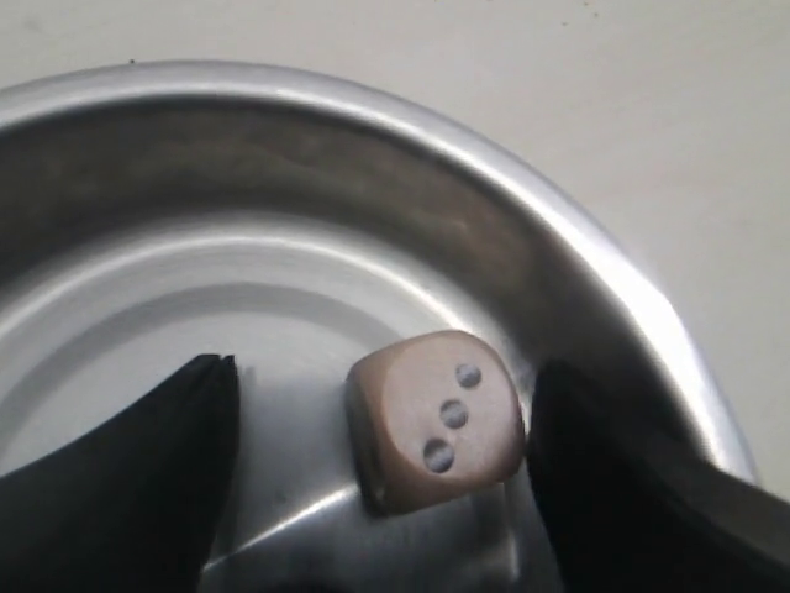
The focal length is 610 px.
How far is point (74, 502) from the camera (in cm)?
6.5
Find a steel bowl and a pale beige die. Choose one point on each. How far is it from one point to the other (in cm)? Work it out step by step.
Steel bowl: pixel (593, 260), depth ≈ 11.7 cm
Pale beige die: pixel (438, 421), depth ≈ 11.0 cm
Difference across the image ≈ 4.2 cm
Depth difference = 11.7 - 11.0 = 0.7 cm
Straight-line distance = sqrt(difference across the image^2 + depth difference^2) = sqrt(4.2^2 + 0.7^2) = 4.3 cm
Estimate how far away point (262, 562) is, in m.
0.126
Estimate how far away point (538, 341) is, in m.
0.134
